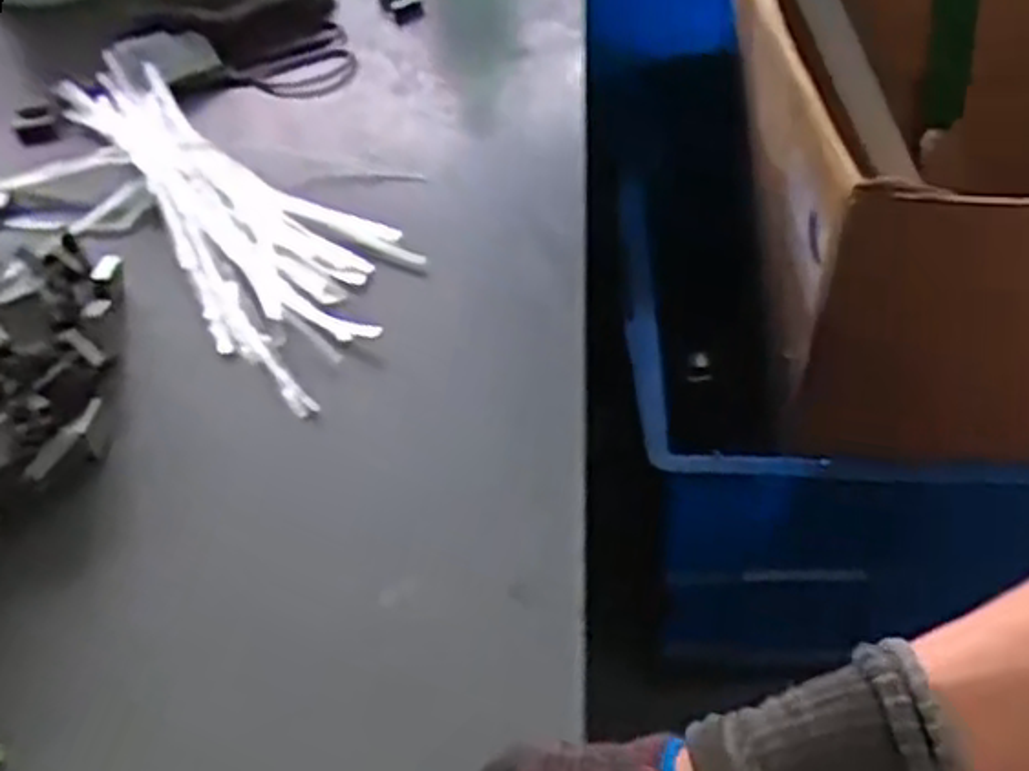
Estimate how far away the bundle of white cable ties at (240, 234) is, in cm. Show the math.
Opposite edges: (59, 83), (379, 336)
True size ≈ 28.4 cm
Size in the image = √((379 - 59)² + (336 - 83)²) = 408 px
Focal length ≈ 1160 px
Depth = focal length × true size / size in the image = 1160 × 28.4 / 408 = 80.7 cm
